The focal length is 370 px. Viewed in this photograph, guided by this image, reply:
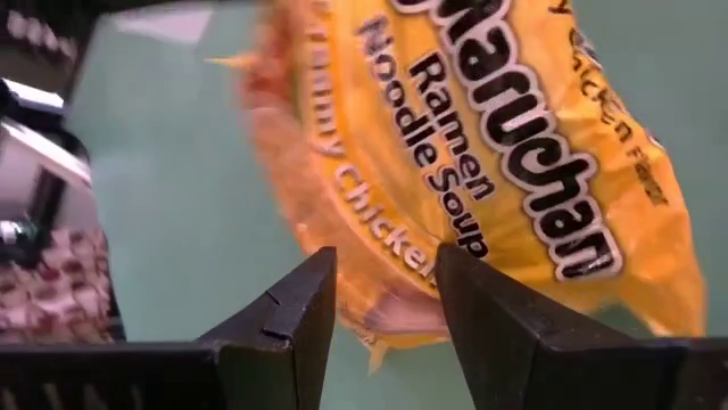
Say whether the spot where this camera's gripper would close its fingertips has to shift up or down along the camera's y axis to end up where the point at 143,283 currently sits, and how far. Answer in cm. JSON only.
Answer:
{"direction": "down", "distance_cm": 4.1}

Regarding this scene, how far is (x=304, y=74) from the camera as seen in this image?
108mm

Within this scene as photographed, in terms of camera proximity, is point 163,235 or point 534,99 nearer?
point 534,99

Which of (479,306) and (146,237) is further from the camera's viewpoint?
(146,237)

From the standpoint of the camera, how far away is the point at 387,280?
110 mm

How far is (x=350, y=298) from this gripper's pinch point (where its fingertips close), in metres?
0.018

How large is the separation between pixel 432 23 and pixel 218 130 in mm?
180

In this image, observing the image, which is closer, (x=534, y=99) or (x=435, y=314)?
(x=534, y=99)

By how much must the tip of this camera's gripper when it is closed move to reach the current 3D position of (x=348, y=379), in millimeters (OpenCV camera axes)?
(-16, 54, 48)

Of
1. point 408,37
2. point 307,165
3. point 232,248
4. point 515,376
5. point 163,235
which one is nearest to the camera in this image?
point 515,376

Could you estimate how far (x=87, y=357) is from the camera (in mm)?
34

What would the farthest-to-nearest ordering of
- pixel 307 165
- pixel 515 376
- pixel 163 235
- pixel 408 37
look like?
pixel 163 235
pixel 307 165
pixel 408 37
pixel 515 376

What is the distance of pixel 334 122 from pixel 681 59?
0.092 meters

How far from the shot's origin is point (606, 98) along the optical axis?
80 mm

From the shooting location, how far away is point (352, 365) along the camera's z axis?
15.6 cm

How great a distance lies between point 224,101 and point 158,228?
0.381ft

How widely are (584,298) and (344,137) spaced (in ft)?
0.244

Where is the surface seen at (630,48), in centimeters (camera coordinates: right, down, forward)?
(7.5, -4.4, 10.2)

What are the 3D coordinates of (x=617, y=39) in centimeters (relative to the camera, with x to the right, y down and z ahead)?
(7.2, -4.8, 10.4)

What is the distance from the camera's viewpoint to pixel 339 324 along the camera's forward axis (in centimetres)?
16.1

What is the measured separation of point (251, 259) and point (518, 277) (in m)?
0.149

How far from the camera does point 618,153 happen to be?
0.079m

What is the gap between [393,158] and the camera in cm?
10.2

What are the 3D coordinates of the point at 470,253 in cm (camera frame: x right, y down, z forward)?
(2.8, 1.2, 9.8)

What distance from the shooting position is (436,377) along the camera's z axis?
0.433 ft

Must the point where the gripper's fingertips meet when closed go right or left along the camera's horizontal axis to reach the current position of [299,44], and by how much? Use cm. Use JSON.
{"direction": "left", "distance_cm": 2.9}

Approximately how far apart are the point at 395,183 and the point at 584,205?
0.046 meters
